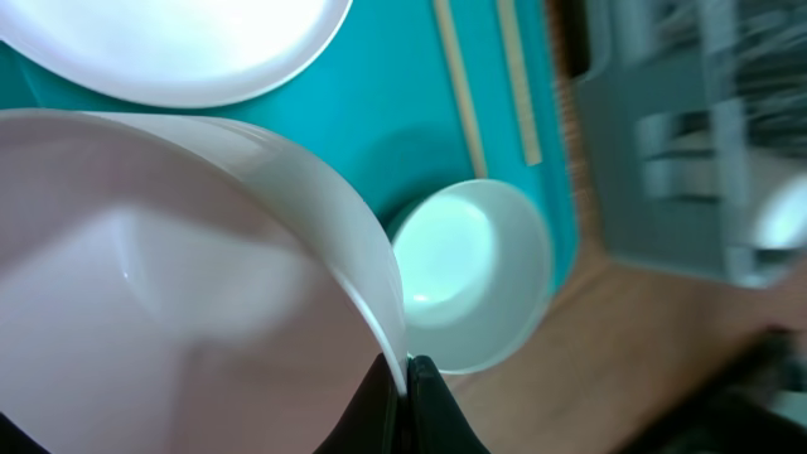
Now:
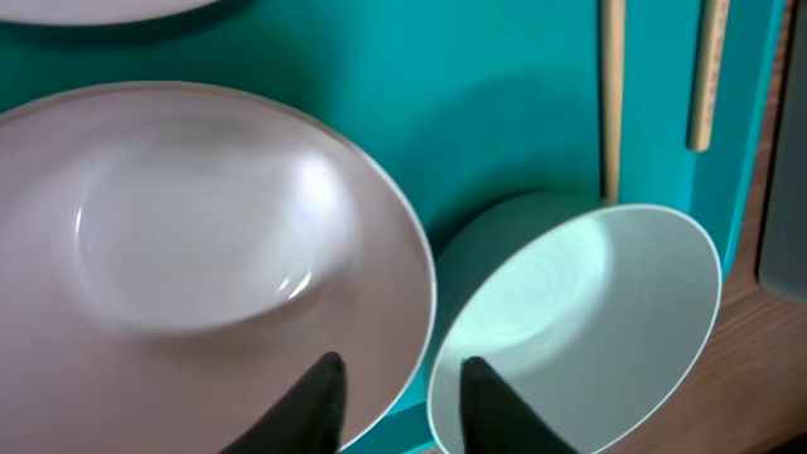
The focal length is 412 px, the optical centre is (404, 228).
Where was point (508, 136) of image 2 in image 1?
[414, 161]
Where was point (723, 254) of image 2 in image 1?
[567, 231]
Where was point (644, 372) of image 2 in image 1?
[526, 305]
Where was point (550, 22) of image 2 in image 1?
[427, 97]
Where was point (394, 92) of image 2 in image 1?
[344, 138]
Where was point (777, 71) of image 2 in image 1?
[571, 119]
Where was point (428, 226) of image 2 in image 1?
[372, 218]
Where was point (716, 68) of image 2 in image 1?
[529, 117]
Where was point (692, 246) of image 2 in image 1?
[530, 213]
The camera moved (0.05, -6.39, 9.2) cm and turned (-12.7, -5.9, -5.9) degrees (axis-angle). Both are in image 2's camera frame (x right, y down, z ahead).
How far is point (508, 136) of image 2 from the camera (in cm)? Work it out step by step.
In image 1: (414, 161)
Lens distortion: small
With the camera's turn undone = (414, 161) rotated by (12.7, 5.9, 5.9) degrees = (471, 65)
Parallax in y = 65 − 136 = -71 px
Pixels from centre = 65 − 228 = -163 px
Depth = (focal length × move down − pixels from centre × move ahead) / parallax = (412 × (-6.39) − (-163) × 9.2) / (-71) = (-2632.68 − (-1499.6)) / (-71) = -1133.08 / (-71) = 16.0 cm
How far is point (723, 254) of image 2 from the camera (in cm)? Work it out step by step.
In image 1: (567, 231)
Lens distortion: small
With the camera's turn undone = (567, 231) rotated by (12.7, 5.9, 5.9) degrees = (626, 157)
Parallax in x = 626 − 723 = -97 px
Pixels from centre = 626 − 404 = 222 px
Depth = (focal length × move right − pixels from centre × move ahead) / parallax = (412 × 0.05 − 222 × 9.2) / (-97) = (20.6 − 2042.4) / (-97) = -2021.8 / (-97) = 20.8 cm
